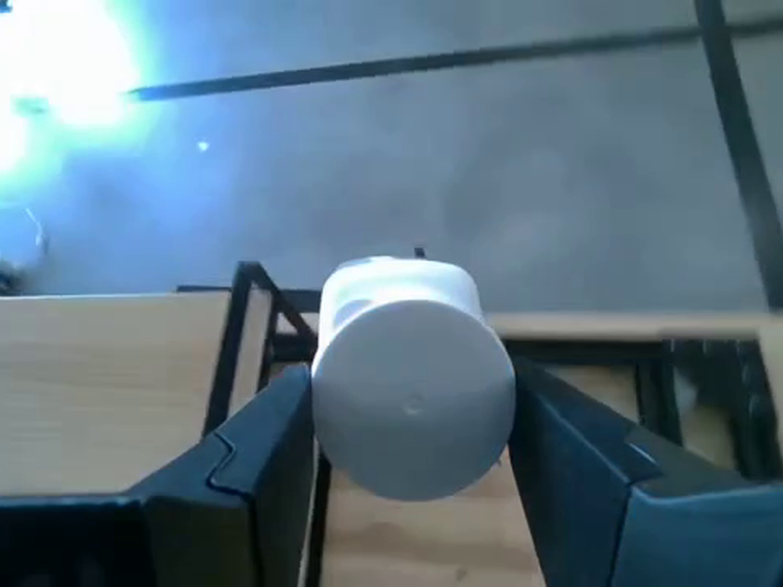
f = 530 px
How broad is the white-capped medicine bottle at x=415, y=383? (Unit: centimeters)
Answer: 3.7 centimeters
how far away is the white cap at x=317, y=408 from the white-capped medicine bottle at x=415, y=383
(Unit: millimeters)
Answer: 18 millimeters
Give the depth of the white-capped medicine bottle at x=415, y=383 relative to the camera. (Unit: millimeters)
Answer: 96 millimeters
